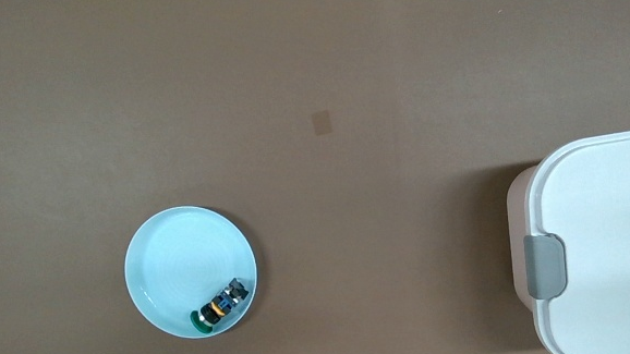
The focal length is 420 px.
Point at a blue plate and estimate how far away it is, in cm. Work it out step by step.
Pixel: (188, 251)
Edge pixels: (125, 271), (256, 271)
Span in pixels = 256 - 125 = 131 px
Real span ≈ 18.4 cm
Distance from the camera = focal length · real span / span in pixels = 420 · 18.4 / 131 = 59.0 cm
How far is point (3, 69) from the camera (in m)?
0.578
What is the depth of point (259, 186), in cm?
57.7
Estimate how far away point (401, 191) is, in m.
0.566
